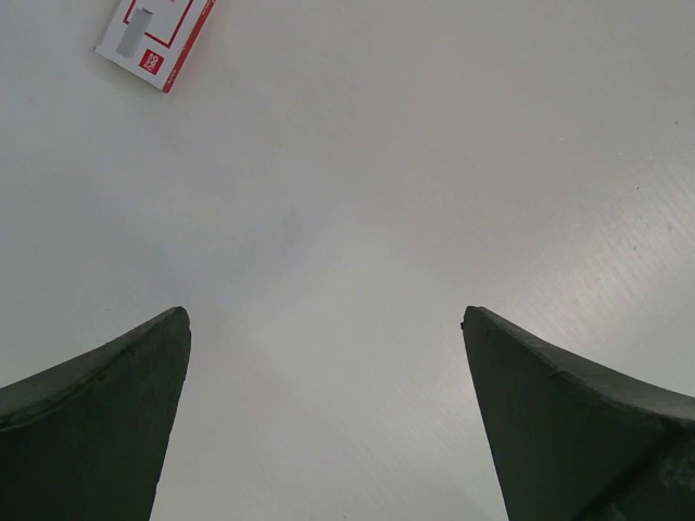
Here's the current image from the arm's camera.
### Range to point (349, 215)?
0.254 m

### Camera distance of the small pink-and-white box at (156, 30)?
0.235 m

### what depth is point (49, 70) at
0.247 m

### Tell me the distance from the viewpoint to point (77, 140).
0.251 m

### Point (622, 244) is how far from the camera?
0.253 m

